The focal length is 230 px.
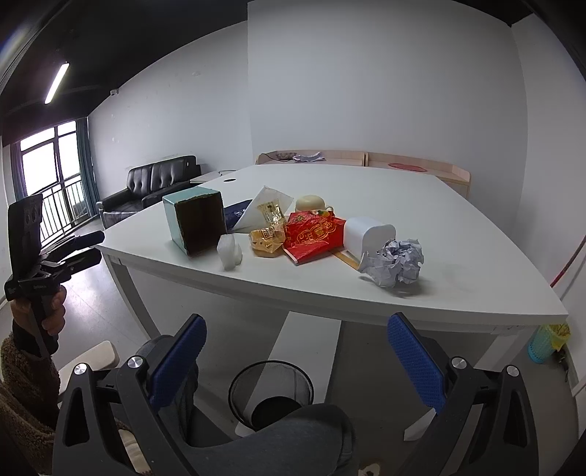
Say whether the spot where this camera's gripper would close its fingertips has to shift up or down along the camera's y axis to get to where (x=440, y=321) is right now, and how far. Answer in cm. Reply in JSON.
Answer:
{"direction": "down", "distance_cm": 5.2}

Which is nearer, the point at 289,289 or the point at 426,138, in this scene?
the point at 289,289

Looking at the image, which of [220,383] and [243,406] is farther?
[220,383]

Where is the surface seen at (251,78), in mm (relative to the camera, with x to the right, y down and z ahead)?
(-407, -1619, 1614)

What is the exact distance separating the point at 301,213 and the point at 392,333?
0.298m

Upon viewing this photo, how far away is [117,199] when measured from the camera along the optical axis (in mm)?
2534

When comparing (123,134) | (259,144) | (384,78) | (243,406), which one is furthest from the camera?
(123,134)

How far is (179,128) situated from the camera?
233.9cm

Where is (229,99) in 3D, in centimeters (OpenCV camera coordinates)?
(-72.9, -169.9, 201.0)

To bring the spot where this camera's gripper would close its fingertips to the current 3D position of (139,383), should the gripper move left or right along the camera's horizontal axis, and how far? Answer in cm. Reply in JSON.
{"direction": "left", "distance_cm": 5.9}

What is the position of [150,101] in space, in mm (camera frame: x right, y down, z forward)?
(-2106, -2200, 2233)

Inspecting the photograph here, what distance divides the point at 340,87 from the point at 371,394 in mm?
2074

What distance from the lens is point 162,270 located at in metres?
0.371

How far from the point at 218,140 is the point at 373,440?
2.897m

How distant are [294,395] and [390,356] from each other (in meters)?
0.508

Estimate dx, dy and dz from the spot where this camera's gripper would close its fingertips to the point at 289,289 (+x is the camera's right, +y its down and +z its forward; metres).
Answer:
(-0.008, 0.010, 0.158)

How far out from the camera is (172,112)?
7.403 feet

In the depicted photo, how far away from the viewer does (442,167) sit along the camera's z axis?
1.477 metres

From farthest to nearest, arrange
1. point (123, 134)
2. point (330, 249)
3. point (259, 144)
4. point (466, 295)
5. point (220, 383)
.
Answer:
point (123, 134), point (259, 144), point (220, 383), point (330, 249), point (466, 295)

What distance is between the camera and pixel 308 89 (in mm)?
1551

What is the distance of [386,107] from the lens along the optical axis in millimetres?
1440

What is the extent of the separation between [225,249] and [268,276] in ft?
0.250

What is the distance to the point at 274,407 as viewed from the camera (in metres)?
0.739

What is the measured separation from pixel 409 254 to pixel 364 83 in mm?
1829

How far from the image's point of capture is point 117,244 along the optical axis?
0.447 meters

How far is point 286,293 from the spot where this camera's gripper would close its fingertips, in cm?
16.3

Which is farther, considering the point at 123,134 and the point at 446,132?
the point at 123,134
